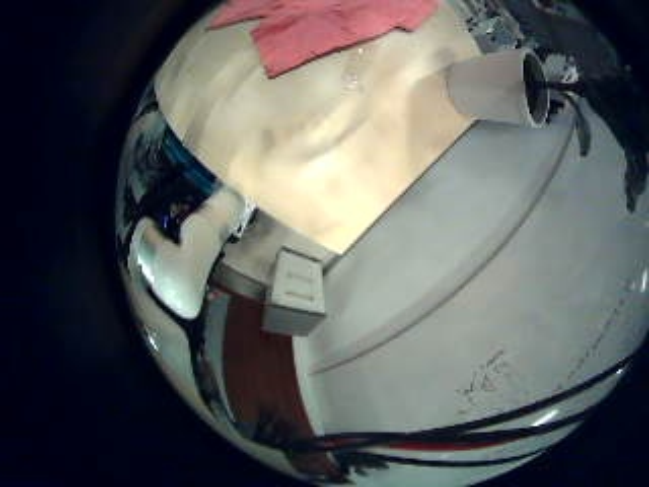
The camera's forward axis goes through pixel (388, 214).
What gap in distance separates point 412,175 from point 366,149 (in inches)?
5.84

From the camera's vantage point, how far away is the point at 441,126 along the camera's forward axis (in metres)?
0.367

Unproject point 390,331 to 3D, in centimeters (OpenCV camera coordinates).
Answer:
(0.5, 61.7, 67.6)

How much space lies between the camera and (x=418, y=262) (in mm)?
802

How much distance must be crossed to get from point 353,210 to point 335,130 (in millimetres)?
200

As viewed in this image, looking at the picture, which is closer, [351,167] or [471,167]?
[351,167]

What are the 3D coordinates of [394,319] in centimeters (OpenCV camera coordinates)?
(2.6, 55.5, 70.4)

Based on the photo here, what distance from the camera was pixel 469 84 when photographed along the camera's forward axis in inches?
9.69

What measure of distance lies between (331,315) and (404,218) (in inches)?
37.78

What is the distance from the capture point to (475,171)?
2.792 feet

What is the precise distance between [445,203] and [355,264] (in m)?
0.805

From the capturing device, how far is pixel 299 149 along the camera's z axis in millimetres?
277

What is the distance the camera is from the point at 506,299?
1.466 feet

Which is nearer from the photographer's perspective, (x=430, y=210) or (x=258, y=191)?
(x=258, y=191)

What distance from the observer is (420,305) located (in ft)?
2.182

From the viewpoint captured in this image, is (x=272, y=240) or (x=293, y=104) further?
(x=272, y=240)

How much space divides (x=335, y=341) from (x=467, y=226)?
1157mm

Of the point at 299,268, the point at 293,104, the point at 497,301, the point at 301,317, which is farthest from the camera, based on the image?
the point at 299,268

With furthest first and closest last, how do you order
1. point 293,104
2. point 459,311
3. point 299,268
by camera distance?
point 299,268
point 459,311
point 293,104

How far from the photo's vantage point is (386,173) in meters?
0.381

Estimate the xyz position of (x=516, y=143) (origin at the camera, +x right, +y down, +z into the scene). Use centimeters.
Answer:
(80.6, -45.4, 72.8)

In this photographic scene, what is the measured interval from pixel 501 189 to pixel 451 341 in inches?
29.92

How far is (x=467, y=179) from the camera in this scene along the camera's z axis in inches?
34.15
